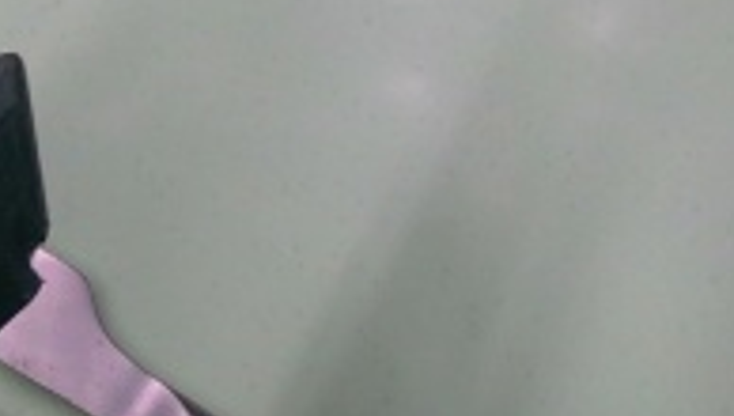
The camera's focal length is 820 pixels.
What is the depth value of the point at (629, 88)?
Roughly 19.5 cm
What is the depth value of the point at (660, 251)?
Roughly 18.2 cm
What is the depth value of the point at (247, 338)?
Roughly 16.5 cm
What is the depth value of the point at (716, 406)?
Roughly 17.4 cm
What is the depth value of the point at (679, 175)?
Roughly 18.9 cm
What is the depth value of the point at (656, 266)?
Roughly 18.1 cm
